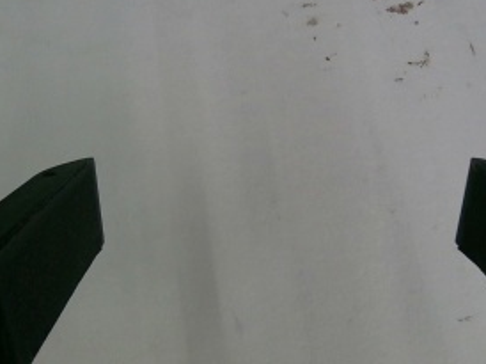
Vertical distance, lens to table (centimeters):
19
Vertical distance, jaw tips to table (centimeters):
8
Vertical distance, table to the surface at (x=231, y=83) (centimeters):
0
